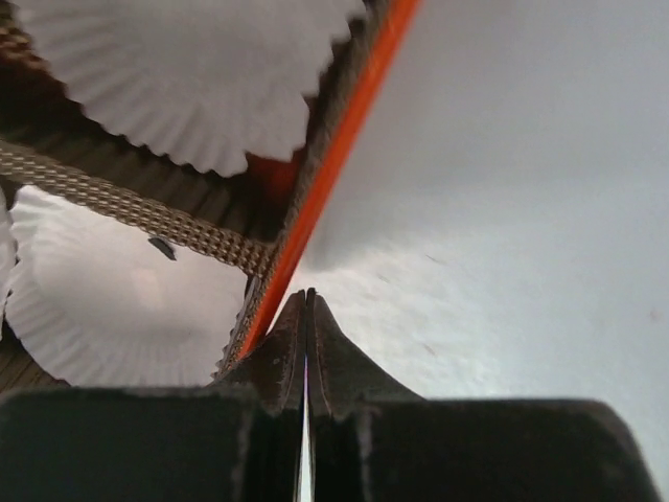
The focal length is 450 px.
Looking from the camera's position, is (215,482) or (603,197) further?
(603,197)

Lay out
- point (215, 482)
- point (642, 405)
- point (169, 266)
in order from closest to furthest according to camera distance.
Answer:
point (215, 482) → point (169, 266) → point (642, 405)

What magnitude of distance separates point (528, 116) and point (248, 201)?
0.274ft

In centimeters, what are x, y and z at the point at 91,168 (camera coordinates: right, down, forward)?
(-6.9, -2.3, 12.5)

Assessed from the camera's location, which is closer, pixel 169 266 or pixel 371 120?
pixel 371 120

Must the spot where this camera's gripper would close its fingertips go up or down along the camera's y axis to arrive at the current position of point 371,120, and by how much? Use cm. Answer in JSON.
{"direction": "up", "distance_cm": 5.4}

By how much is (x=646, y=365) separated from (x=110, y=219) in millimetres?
197

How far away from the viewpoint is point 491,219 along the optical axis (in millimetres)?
144

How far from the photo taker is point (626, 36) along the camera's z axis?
4.53 inches

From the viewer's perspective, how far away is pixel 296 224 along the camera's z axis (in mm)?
120

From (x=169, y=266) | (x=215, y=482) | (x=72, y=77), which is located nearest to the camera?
(x=215, y=482)

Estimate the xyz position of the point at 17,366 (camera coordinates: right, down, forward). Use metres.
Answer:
(-0.119, 0.044, 0.162)

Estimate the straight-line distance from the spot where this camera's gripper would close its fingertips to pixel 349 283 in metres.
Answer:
0.020

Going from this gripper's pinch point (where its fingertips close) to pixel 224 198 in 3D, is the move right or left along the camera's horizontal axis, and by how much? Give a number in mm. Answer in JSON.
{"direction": "left", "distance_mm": 24}

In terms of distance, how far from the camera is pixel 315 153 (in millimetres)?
124

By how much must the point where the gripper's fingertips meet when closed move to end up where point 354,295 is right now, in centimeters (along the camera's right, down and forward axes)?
(1.7, -0.1, 1.4)

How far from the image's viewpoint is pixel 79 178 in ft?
0.406

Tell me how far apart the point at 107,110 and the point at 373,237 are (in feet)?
0.296

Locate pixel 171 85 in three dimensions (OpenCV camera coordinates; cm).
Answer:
(-4.6, -4.6, 12.4)

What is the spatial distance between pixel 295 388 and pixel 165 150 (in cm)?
9.0

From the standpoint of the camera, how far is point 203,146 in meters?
0.131

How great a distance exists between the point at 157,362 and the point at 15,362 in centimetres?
5.3

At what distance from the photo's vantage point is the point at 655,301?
6.12 inches

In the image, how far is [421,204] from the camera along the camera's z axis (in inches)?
5.63

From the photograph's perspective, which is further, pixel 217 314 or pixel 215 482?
pixel 217 314

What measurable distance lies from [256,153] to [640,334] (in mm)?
146

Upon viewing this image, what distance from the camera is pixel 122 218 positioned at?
130 millimetres
